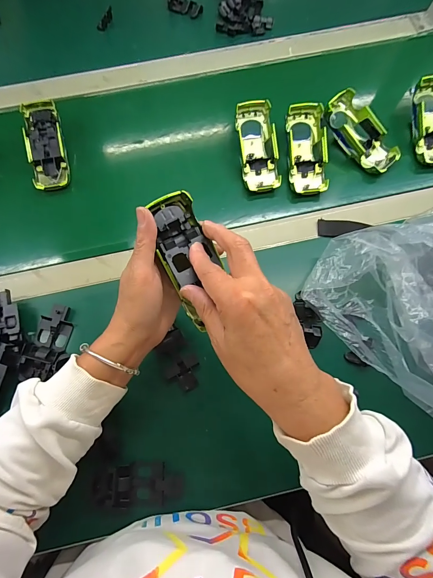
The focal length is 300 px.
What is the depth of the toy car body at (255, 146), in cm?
46.1
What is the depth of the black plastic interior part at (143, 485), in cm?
33.9
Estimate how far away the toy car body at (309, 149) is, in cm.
45.7
